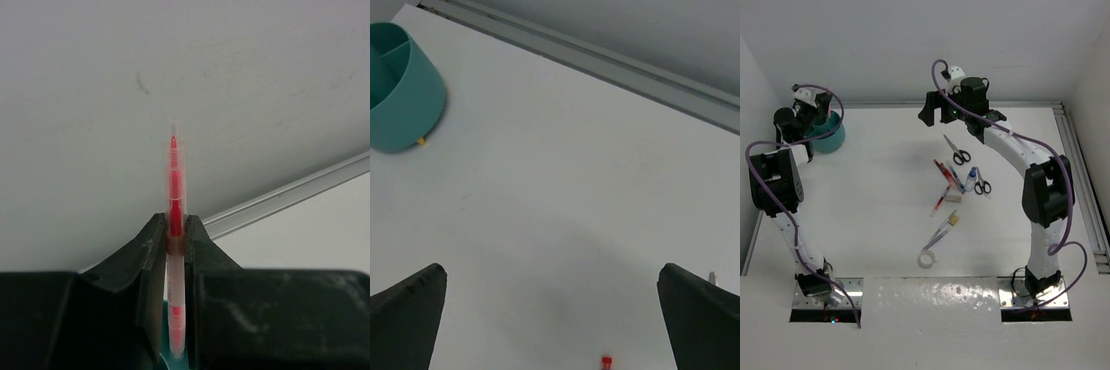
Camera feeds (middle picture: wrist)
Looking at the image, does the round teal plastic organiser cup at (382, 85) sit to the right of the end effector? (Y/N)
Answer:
N
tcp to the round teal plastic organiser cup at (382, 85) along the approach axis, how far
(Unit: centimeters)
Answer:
I'd say 32.1 centimeters.
